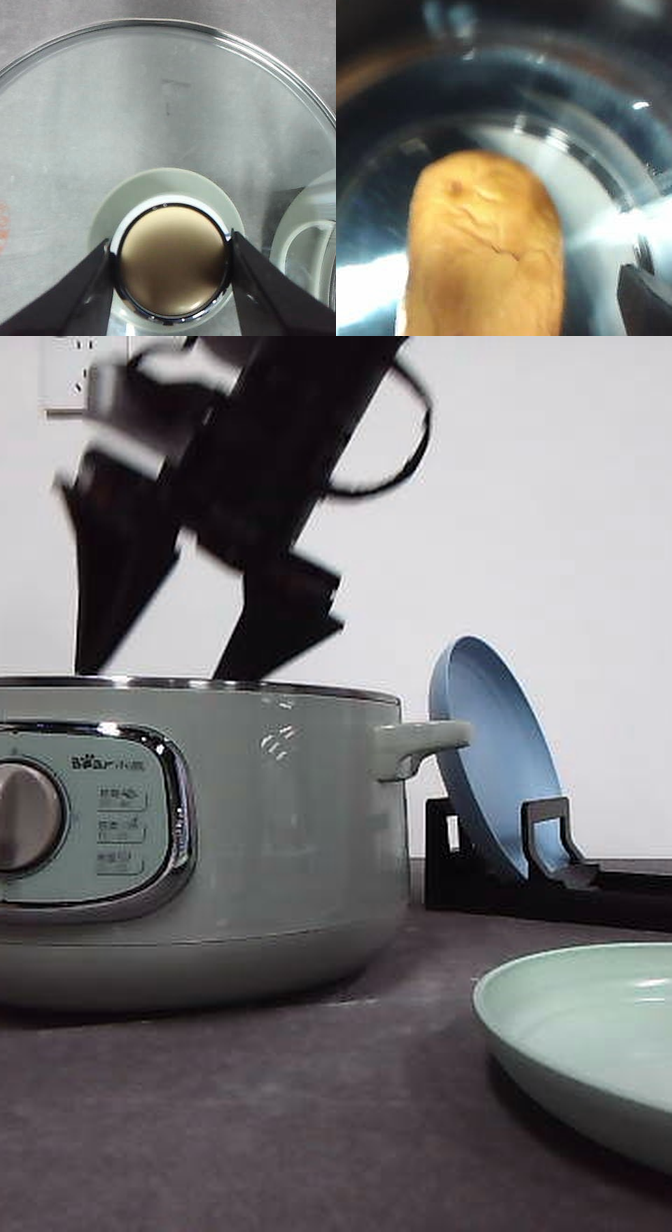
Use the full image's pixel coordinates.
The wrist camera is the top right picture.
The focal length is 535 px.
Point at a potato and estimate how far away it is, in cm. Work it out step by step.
Pixel: (482, 290)
Edge pixels: (405, 290), (562, 306)
Span in pixels = √((562 - 405)² + (306 - 290)²) = 158 px
Physical span ≈ 4.5 cm
Depth = focal length · physical span / span in pixels = 535 · 4.5 / 158 = 15.2 cm
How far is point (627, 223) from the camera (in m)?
0.202
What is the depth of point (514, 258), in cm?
15.1
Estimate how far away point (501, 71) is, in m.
0.200
